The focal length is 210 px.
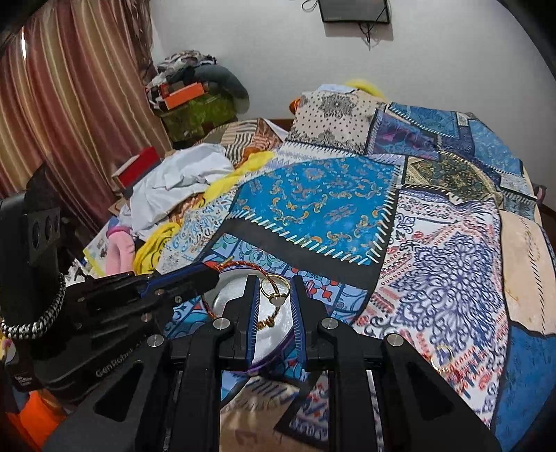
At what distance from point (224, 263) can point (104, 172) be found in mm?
1659

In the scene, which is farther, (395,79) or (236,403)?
(395,79)

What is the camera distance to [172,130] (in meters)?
1.477

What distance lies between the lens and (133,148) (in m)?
1.407

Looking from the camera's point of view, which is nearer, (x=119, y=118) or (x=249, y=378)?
(x=249, y=378)

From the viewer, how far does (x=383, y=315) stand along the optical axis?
0.472 ft

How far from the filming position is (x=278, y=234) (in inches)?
10.50

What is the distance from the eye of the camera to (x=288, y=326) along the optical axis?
163 millimetres

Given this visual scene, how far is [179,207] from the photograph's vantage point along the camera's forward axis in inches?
25.56

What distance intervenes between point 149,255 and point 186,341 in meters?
0.550

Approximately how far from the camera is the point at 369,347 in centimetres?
6.4

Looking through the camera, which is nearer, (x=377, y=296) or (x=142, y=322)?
(x=142, y=322)

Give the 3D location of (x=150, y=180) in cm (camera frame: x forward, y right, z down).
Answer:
(74.1, -48.0, -19.6)

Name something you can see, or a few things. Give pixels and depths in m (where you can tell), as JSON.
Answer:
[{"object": "gold ring", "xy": [274, 291]}, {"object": "patchwork bedspread", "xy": [434, 264], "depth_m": 0.160}, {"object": "round white dish", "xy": [274, 330], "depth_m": 0.164}]

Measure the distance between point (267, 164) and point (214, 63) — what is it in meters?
1.411

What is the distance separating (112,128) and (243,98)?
110.1cm

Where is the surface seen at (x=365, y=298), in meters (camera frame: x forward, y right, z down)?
(0.188, 0.092, 0.067)

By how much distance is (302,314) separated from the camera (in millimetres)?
85
